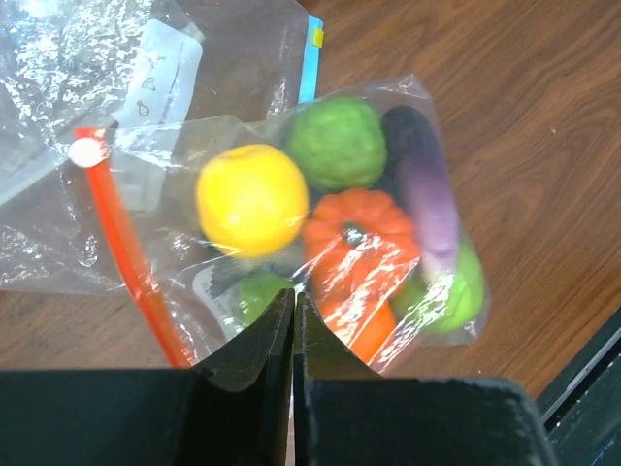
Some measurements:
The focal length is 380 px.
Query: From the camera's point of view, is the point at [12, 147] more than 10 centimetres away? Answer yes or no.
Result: Yes.
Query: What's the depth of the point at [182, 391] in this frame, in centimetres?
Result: 3.3 centimetres.
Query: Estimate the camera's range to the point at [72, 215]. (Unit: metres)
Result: 0.245 metres.
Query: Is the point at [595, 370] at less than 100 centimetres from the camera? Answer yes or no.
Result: Yes.
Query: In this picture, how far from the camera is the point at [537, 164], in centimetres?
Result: 38.9 centimetres.
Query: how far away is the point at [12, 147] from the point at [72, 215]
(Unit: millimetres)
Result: 50 millimetres.
